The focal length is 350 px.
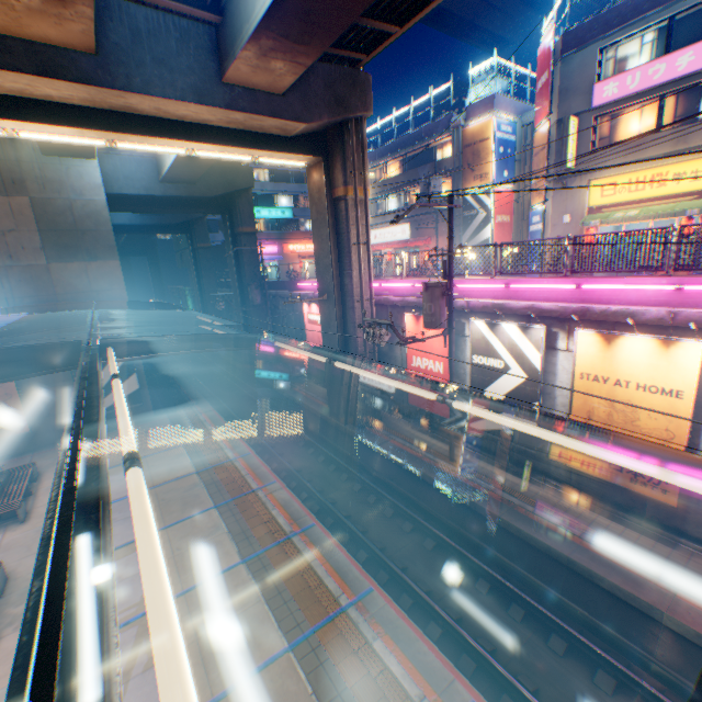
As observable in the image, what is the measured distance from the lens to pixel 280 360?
30578mm

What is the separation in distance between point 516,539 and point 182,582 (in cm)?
964

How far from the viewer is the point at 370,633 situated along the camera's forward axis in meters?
7.79

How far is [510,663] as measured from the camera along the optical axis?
8.12 meters

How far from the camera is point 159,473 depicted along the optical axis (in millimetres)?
14773

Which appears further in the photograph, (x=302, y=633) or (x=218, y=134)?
(x=218, y=134)

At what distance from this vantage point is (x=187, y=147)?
12.5 m

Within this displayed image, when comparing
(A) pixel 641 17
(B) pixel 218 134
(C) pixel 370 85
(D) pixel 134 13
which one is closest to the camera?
(D) pixel 134 13

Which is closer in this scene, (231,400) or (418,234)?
(231,400)

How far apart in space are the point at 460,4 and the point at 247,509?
44.5 meters

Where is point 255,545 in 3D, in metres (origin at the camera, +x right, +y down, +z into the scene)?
(-2.88, 5.84, 10.53)

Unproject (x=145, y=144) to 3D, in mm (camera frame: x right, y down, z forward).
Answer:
(-6999, -7037, 11945)

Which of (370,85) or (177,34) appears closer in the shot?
(177,34)

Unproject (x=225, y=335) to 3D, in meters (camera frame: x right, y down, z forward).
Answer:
(-2.43, -0.31, 6.79)

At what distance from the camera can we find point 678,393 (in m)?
8.51

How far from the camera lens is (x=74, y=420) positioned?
2529 millimetres

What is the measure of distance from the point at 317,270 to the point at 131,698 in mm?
15135

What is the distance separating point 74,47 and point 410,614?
56.7 ft

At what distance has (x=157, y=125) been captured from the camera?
11508 mm

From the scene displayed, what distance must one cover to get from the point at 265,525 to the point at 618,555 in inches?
394

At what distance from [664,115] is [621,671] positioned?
21.9 m

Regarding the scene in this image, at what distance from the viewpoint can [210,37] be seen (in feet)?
35.2

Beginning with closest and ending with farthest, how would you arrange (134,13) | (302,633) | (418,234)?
(302,633), (134,13), (418,234)
